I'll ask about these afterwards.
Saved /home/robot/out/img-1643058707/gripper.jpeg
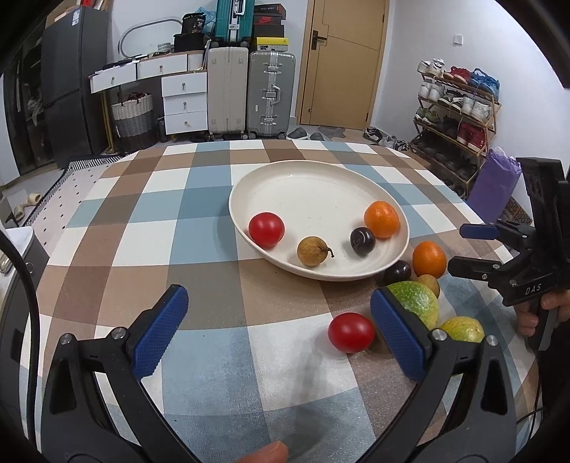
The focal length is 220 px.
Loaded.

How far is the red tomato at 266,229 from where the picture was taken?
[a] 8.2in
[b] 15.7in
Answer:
a
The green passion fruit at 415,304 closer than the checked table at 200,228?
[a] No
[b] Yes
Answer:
b
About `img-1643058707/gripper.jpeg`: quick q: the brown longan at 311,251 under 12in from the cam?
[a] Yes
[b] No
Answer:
a
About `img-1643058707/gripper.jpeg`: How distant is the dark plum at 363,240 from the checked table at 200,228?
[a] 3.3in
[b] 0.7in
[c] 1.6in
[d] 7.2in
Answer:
d
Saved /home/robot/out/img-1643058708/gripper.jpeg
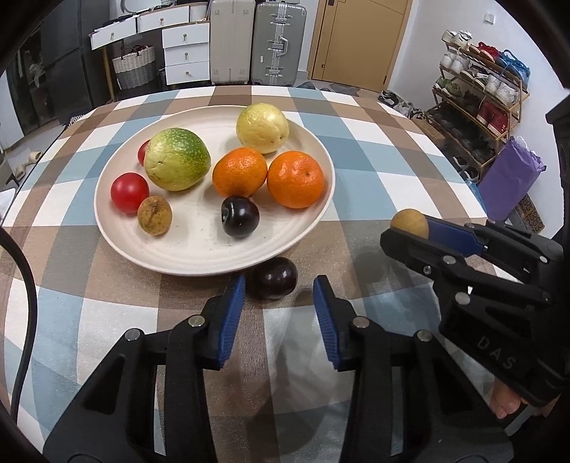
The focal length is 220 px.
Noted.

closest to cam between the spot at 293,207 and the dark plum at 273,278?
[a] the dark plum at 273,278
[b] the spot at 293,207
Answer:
a
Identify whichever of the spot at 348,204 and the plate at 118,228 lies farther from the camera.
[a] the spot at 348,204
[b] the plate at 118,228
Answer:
a
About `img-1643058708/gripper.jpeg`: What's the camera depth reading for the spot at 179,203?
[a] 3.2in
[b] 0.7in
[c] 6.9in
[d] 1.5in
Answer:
c
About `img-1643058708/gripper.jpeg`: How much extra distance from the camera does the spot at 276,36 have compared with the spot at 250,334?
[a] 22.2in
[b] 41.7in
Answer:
b
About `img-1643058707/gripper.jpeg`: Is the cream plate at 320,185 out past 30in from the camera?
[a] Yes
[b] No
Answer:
b
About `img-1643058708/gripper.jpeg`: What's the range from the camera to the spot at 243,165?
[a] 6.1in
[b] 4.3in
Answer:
a
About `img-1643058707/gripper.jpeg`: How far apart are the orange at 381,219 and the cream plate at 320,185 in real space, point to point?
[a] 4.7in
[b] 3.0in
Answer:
a
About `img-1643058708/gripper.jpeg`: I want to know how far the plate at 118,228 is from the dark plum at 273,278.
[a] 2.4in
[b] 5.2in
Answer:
b
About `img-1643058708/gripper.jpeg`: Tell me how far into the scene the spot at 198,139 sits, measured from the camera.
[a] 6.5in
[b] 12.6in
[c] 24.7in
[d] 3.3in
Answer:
a
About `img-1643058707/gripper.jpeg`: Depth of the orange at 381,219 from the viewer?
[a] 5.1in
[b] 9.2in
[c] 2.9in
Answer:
b
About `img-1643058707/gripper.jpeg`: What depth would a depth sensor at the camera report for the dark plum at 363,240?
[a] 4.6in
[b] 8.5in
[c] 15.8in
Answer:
b
